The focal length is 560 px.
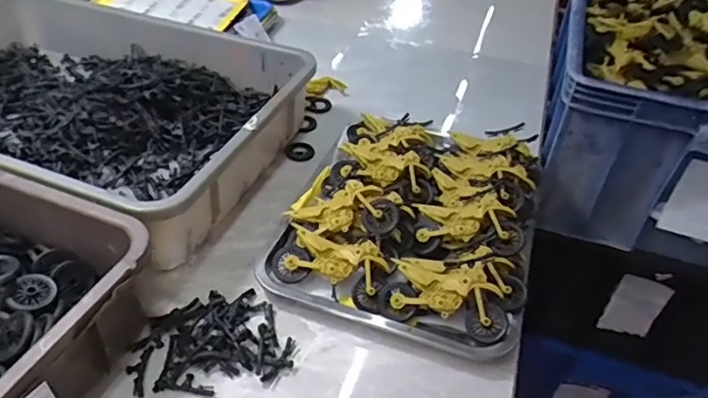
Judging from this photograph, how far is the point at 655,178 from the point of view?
703 mm

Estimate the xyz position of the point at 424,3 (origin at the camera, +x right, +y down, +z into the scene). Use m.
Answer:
(0.192, -0.534, 1.524)

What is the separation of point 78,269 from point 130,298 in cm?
7.2

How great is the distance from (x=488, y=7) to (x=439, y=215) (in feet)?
2.827

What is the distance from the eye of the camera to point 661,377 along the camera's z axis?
2.947 ft

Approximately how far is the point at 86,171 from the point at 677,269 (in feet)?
2.543

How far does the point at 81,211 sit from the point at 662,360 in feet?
2.803

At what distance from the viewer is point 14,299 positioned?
0.442 meters

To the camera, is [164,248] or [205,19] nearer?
[164,248]

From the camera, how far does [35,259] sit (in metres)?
0.510

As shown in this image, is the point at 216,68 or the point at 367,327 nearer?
the point at 367,327

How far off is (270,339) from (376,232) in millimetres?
147

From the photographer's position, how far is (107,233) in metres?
0.486

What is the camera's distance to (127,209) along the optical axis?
48.8cm

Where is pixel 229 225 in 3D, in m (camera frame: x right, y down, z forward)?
(-0.140, 0.030, 0.628)

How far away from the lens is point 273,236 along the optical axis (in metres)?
0.601

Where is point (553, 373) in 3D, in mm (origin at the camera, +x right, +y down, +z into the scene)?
(349, 305, 979)

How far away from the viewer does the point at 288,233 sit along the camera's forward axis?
0.586 m

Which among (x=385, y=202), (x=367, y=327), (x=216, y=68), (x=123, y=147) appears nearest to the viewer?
(x=367, y=327)

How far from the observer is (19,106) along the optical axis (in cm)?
75.6

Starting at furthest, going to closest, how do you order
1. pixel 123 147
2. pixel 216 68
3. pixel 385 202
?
pixel 216 68
pixel 123 147
pixel 385 202

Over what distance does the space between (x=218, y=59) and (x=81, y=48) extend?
24.9 cm
